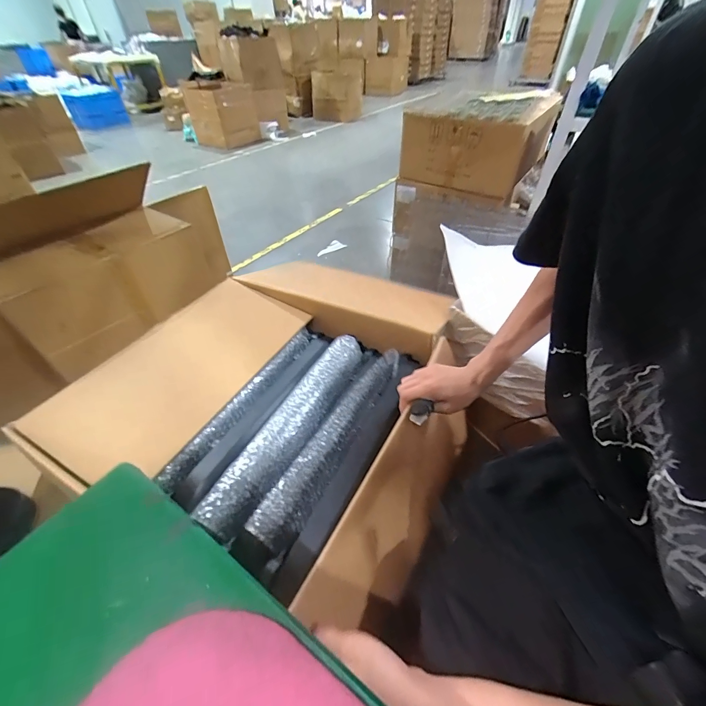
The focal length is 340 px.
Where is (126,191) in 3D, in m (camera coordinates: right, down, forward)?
(-0.694, -0.495, 1.027)

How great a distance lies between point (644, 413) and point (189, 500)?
1.890 feet

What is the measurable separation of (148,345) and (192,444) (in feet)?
0.973

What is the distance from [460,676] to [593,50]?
143.4cm

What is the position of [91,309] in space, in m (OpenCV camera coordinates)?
(-0.721, -0.119, 0.926)

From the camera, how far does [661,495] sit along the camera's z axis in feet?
0.743

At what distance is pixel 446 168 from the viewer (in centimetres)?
133.5

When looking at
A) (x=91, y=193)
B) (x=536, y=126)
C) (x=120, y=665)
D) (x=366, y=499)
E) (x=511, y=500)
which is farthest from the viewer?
(x=536, y=126)

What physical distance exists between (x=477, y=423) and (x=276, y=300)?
0.568 metres

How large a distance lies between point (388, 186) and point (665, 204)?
2605 millimetres

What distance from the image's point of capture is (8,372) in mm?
999

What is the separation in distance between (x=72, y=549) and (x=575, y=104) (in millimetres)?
1498

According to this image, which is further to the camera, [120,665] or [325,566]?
[325,566]

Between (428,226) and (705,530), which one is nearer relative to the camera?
(705,530)

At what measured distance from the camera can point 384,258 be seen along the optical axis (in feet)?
7.360

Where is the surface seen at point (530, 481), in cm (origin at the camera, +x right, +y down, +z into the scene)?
(19.9, 14.4, 37.6)

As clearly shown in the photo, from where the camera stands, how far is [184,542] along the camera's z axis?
19.2cm

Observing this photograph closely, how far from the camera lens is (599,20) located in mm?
898

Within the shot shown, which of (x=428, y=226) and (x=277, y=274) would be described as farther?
(x=428, y=226)

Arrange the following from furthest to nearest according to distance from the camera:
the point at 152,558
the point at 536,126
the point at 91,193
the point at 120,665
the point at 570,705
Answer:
the point at 536,126, the point at 91,193, the point at 570,705, the point at 152,558, the point at 120,665

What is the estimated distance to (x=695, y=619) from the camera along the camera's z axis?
0.704 ft

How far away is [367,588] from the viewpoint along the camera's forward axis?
44.8 cm

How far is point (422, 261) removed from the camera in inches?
59.49
